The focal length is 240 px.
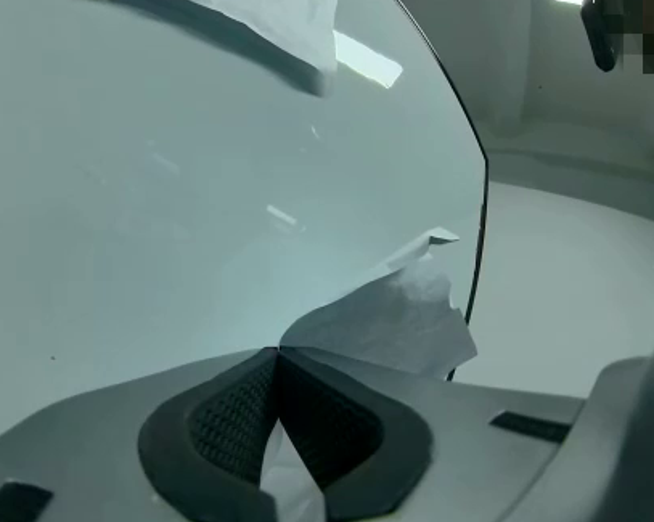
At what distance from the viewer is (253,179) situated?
142 mm

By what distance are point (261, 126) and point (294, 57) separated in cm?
8.3

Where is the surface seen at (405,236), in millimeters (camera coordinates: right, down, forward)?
(87, -25, 267)

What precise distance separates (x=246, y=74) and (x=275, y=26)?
5.8 cm

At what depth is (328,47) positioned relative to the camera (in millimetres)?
177

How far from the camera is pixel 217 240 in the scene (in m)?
0.13

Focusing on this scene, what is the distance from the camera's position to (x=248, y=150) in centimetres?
13.8

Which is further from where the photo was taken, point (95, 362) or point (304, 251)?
point (304, 251)

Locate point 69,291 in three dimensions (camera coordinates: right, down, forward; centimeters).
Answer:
(-12.0, 2.0, 7.7)

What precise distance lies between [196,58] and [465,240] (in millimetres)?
456

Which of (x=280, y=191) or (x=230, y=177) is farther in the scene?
(x=280, y=191)

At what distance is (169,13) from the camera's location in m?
0.09

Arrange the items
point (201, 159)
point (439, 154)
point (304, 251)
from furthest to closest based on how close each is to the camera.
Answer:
1. point (439, 154)
2. point (304, 251)
3. point (201, 159)

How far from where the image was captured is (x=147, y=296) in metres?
0.10

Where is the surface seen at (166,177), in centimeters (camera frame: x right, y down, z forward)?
(-8.5, -4.4, 10.6)

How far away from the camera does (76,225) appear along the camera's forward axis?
3.03 inches

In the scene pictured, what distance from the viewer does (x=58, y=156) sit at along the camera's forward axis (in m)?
0.07

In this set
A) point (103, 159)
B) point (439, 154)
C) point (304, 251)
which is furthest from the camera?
point (439, 154)

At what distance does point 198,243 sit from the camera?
0.12m

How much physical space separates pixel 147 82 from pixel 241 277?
5.16 inches

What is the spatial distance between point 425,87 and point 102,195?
0.44 metres

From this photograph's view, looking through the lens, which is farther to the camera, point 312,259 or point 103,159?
point 312,259

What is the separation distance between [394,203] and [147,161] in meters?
0.23
